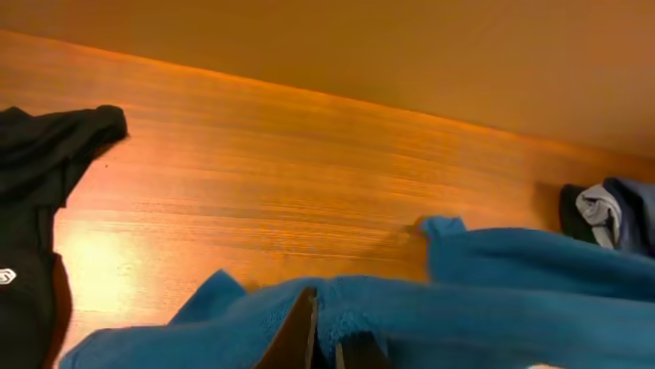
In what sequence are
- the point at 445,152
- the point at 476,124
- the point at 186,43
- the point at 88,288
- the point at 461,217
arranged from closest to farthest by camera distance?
the point at 88,288 < the point at 186,43 < the point at 461,217 < the point at 445,152 < the point at 476,124

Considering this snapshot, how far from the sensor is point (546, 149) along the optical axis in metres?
0.64

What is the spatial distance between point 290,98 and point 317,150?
0.339 feet

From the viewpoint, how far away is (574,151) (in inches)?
25.58

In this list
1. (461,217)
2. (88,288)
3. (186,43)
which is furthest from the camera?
(461,217)

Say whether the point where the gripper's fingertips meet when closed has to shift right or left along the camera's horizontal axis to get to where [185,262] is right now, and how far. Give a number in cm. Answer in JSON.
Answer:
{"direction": "left", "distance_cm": 18.2}

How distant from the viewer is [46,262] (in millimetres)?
377

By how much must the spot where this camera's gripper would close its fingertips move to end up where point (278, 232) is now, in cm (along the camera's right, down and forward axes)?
(-6.8, 3.2, 37.1)

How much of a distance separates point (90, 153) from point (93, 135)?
2.5 cm

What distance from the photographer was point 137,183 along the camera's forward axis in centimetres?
45.1

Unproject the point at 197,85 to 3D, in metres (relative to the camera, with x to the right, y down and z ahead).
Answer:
(-0.209, -0.159, 0.528)

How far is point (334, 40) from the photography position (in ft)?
1.53

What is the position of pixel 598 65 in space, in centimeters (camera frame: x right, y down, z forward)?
(38.2, -17.0, 46.4)

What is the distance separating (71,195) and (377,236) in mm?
417

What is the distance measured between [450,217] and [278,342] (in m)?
0.51

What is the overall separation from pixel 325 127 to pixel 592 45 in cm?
38.1

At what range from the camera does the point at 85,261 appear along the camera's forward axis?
0.40 meters

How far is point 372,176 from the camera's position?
532 mm

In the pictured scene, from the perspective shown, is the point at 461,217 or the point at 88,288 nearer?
the point at 88,288

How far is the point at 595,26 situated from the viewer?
406 mm

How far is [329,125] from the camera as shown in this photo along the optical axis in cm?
55.1

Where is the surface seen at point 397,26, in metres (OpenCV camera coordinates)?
(0.091, -0.209, 0.435)

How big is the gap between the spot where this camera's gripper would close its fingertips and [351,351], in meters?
0.04

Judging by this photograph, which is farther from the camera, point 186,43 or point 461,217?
point 461,217

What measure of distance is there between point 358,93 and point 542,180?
373 millimetres

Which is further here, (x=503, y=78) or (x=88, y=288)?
(x=503, y=78)

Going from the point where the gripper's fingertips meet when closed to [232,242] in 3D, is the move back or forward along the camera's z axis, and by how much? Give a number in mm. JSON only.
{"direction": "forward", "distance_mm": 352}
